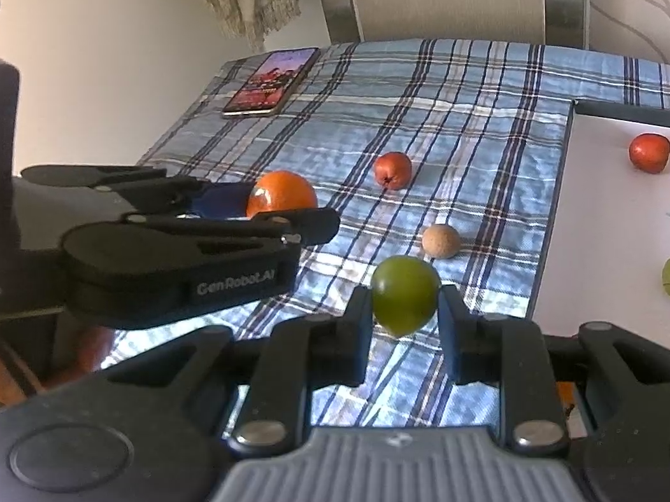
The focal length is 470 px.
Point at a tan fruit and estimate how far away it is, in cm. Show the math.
Pixel: (440, 242)
Edges: (421, 241), (462, 241)
Apparent size = 462 − 421 = 41 px
Physical size ≈ 2.7 cm
Distance = focal length × physical size ÷ apparent size = 470 × 2.7 ÷ 41 = 31.0 cm
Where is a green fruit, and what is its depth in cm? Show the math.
Pixel: (405, 303)
Edges: (406, 256), (406, 335)
Apparent size = 335 − 256 = 79 px
Physical size ≈ 2.5 cm
Distance = focal length × physical size ÷ apparent size = 470 × 2.5 ÷ 79 = 14.9 cm
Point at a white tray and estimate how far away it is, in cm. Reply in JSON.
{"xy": [604, 249], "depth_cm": 30.0}
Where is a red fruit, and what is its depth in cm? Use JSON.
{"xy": [649, 153], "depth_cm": 33.7}
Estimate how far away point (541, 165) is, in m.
0.384
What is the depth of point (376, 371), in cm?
25.7
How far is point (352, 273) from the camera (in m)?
0.326
